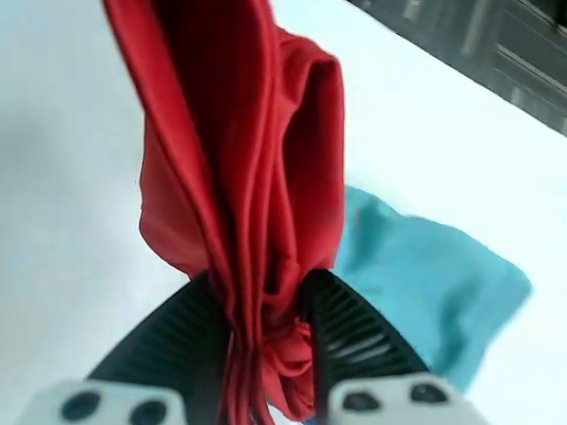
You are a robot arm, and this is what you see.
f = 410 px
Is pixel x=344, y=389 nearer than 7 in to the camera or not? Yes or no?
Yes.

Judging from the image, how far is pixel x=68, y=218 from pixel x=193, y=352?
9.5 in.

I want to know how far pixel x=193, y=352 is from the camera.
3.6 in.

